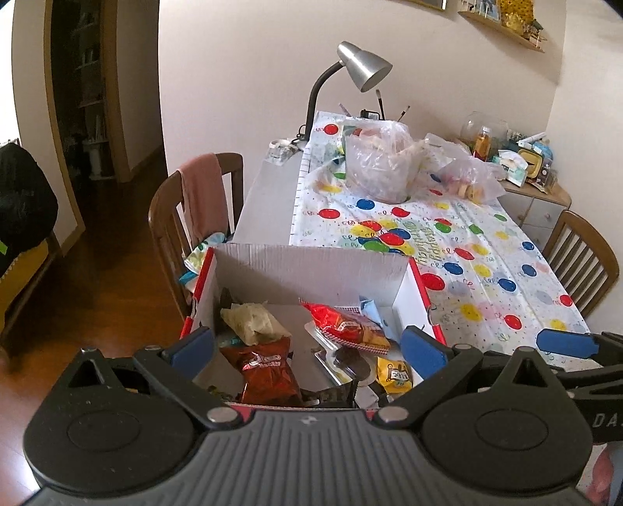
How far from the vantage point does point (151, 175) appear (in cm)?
241.6

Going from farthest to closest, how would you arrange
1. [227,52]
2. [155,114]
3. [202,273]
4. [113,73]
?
[155,114]
[113,73]
[227,52]
[202,273]

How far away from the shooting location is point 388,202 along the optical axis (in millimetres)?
708

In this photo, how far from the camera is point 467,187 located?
78.2 cm

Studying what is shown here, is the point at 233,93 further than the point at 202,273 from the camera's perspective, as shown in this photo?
Yes

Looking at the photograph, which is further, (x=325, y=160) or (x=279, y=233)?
(x=325, y=160)

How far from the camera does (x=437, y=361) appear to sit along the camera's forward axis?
0.10m

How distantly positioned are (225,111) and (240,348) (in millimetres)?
1010

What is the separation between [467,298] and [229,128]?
1.03m

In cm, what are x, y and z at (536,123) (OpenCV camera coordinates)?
(113.9, -67.9, 100.0)

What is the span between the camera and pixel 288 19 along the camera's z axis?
791mm

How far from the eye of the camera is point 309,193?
680 mm

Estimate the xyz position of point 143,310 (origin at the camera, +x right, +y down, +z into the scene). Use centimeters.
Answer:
(-82.2, 25.3, 127.1)

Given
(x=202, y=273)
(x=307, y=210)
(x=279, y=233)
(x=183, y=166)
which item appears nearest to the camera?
(x=202, y=273)

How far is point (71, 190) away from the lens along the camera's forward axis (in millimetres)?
1489

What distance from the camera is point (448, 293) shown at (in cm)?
48.4

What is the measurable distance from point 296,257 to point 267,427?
333 millimetres

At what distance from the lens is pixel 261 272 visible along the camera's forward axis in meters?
0.40

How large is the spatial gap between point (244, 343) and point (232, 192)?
694 millimetres

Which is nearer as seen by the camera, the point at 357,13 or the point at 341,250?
the point at 341,250

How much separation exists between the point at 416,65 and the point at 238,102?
0.72 metres

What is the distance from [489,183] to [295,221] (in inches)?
23.51

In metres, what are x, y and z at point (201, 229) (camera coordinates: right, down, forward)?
(-0.318, -0.089, 0.827)
